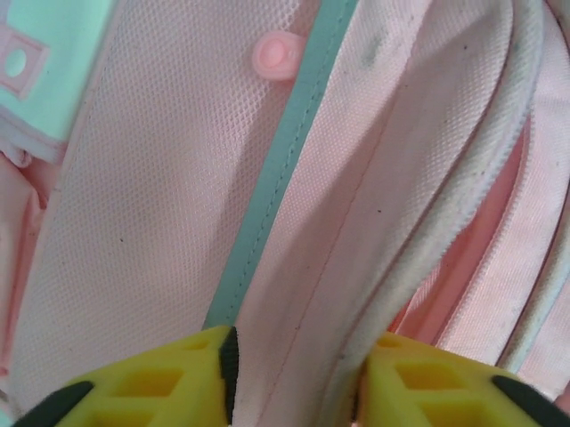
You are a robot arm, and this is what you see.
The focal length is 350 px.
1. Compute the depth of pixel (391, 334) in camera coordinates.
About 8.2 cm
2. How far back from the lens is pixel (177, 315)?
About 13.1 cm
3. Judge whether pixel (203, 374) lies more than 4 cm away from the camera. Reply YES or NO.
YES
